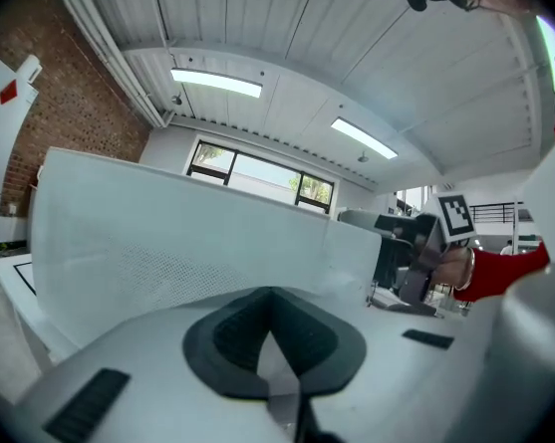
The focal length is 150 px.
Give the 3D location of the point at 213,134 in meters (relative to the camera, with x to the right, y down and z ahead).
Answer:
(-1.327, -1.821, 2.711)

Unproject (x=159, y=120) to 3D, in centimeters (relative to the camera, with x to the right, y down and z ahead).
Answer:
(-217.9, -187.3, 199.8)

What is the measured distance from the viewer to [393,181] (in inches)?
124.28

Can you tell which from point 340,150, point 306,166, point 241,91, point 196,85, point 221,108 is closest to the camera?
point 241,91

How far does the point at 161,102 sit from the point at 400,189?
5.433m

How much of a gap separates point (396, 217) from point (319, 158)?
351.3 cm

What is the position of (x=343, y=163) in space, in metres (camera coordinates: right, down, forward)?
(1.554, -1.344, 3.247)

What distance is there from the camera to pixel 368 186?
3688 millimetres

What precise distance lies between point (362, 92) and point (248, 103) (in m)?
1.656

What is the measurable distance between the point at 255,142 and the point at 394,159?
9.345 ft

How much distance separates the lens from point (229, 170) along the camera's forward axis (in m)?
3.050

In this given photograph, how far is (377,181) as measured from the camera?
11.908ft

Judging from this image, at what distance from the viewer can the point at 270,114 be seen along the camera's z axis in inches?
86.08

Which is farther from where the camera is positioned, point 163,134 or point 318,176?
point 318,176

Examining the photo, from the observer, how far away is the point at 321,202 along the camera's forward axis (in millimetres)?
3639

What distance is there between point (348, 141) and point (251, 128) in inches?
74.14

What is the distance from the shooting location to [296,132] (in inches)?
100.54

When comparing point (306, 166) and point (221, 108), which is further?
point (306, 166)

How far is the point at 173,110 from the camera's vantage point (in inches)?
87.39

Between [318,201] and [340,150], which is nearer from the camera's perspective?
[340,150]

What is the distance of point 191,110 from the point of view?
7.257ft

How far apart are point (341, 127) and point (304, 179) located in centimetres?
184.6

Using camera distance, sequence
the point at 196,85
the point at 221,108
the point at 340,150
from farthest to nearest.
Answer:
1. the point at 340,150
2. the point at 221,108
3. the point at 196,85
